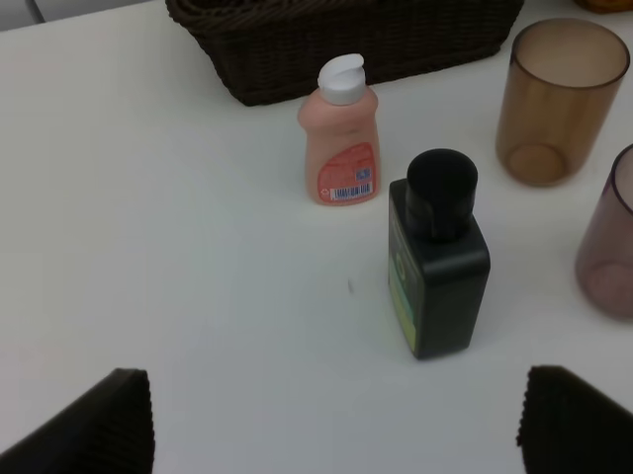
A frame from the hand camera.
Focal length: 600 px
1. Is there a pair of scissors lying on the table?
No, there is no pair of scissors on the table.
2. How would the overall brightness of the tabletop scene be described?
Bright and evenly lit
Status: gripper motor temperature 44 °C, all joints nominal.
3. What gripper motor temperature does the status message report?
The status message reports a gripper motor temperature of 44 °C.
4. Are the camera and the spot near (436, 268) more than 15 cm apart? Yes or no?
Yes.
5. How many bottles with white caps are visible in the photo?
One
